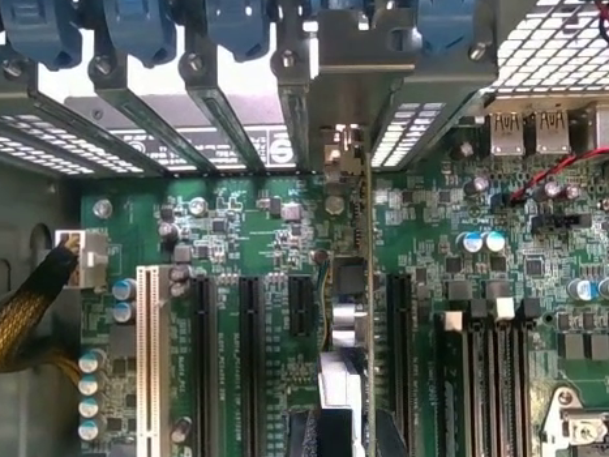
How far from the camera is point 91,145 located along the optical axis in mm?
164

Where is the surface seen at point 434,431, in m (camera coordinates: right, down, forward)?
(0.055, 0.085, 0.213)

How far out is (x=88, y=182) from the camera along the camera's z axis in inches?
8.86

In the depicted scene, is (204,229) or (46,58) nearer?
(46,58)

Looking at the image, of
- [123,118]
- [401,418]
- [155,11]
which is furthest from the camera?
[401,418]

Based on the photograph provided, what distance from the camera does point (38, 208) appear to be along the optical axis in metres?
0.205

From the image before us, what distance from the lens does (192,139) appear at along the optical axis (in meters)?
0.166

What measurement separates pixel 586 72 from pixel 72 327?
21.9cm

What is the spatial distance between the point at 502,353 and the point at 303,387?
84 millimetres

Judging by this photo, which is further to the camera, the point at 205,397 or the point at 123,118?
the point at 205,397

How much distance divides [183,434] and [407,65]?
16.8cm

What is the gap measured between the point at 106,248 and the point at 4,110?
10.5 centimetres

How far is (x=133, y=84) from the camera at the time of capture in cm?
11.7

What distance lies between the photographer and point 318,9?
0.359 ft

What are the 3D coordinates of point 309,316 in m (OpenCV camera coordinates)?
(0.002, 0.037, 0.213)

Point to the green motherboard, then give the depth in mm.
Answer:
(536, 294), 216 mm

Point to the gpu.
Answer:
[343,307]

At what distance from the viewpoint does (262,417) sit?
216mm

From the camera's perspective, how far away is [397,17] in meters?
0.109
